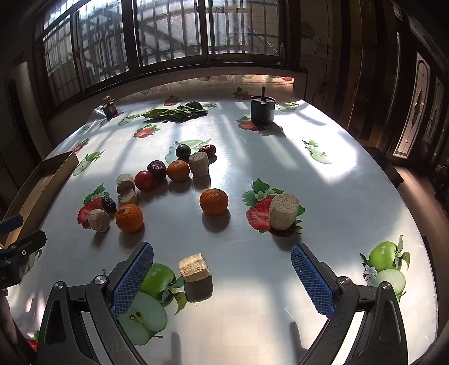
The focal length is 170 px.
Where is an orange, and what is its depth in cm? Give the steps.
Location: (214, 200)
Edges: (199, 202), (228, 202)
Size in pixels = 228 - 199 = 29 px
Physical size ≈ 3.2 cm
Distance from the camera = focal length × physical size / size in pixels = 170 × 3.2 / 29 = 18.8 cm
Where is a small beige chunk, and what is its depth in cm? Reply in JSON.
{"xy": [97, 218], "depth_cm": 17.4}
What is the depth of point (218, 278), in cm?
14.9
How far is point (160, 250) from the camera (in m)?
0.171
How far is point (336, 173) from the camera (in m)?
0.238
